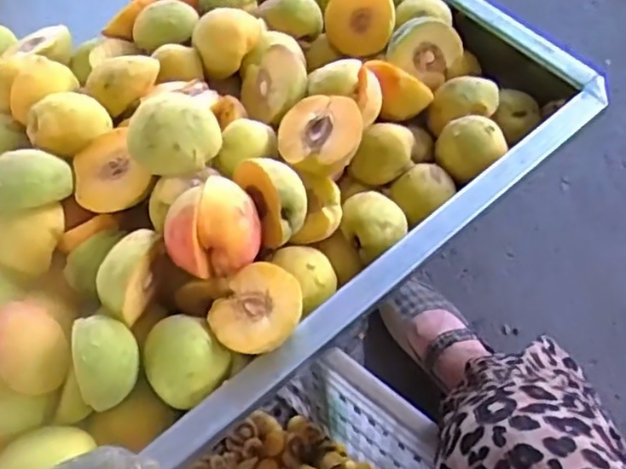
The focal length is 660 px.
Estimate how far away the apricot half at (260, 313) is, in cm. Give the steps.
Edge pixels: (285, 270), (228, 349)
True size ~ 6.2 cm
Size in pixels = sqrt((285 - 228)**2 + (349 - 270)**2) = 97 px
Depth = focal length * true size / size in pixels = 660 * 6.2 / 97 = 42.2 cm
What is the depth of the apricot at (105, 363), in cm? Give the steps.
Edge pixels: (102, 314), (102, 411)
True size ~ 6.0 cm
Size in pixels = 411 - 314 = 97 px
Depth = focal length * true size / size in pixels = 660 * 6.0 / 97 = 40.8 cm
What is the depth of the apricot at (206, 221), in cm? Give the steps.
Edge pixels: (211, 175), (211, 277)
True size ~ 6.7 cm
Size in pixels = 277 - 175 = 102 px
Depth = focal length * true size / size in pixels = 660 * 6.7 / 102 = 43.4 cm
